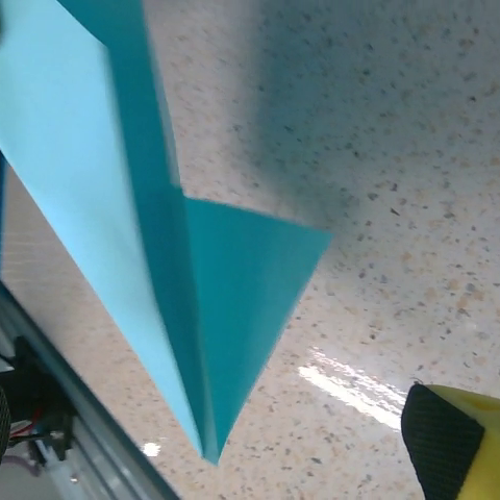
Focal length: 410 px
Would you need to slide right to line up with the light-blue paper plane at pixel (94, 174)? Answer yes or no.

No

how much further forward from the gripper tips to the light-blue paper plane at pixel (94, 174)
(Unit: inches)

Approximately 1.5 in

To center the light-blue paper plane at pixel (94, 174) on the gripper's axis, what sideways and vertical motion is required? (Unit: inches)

Left: 1.2 in, then up: 1.7 in

